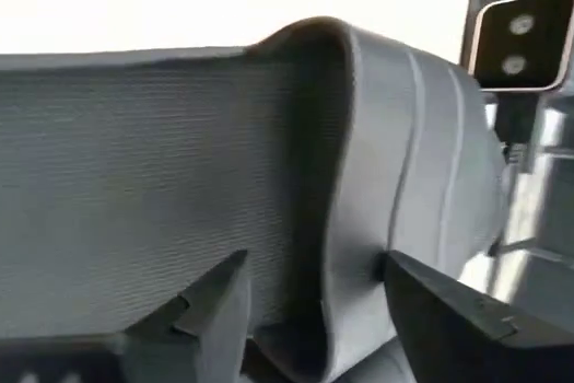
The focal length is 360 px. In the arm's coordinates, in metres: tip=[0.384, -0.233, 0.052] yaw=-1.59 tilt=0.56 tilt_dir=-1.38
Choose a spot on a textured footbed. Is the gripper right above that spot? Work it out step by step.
Textured footbed: pixel (120, 171)
Where the gripper would land: (317, 262)
Error right in the image ~ -0.049 m
Error up in the image ~ 0.027 m
Image right, in the arm's axes = (cos(yaw), sin(yaw)) = (cos(-1.59), sin(-1.59)) = (-0.019, -1.000)
Image up, in the arm's axes = (-sin(yaw), cos(yaw)) = (1.000, -0.019)
Move = error right * image right + error up * image up = -0.049 * (-0.019, -1.000) + 0.027 * (1.000, -0.019) = (0.028, 0.048) m
Target = tip + move = (0.384, -0.233) + (0.028, 0.048) = (0.412, -0.185) m
Length of the move = sqrt(0.028**2 + 0.048**2) = 0.056 m
Lined up (within 0.02 m)? 0.056 >= 0.02, so no
